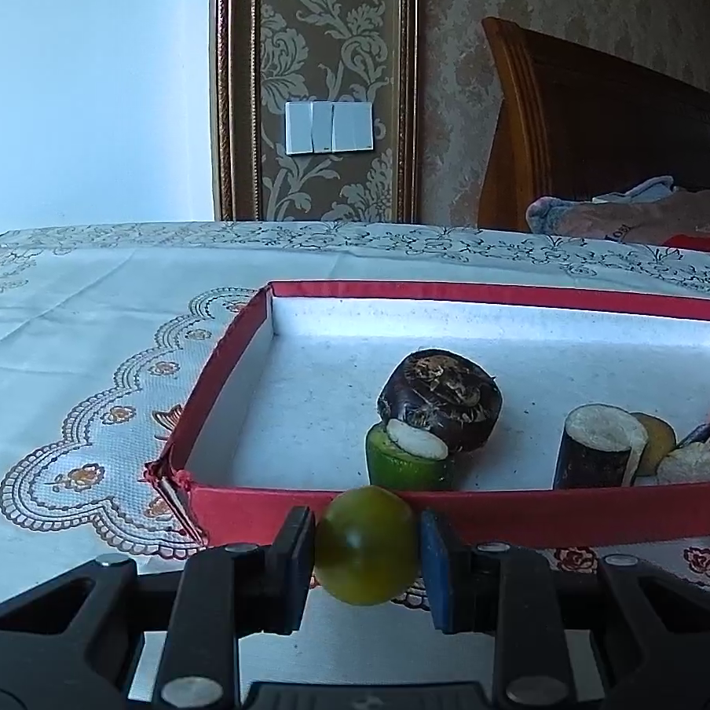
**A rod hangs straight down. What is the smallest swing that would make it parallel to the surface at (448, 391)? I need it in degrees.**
65°

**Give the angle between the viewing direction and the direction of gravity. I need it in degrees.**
64°

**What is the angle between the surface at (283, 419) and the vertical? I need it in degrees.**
88°

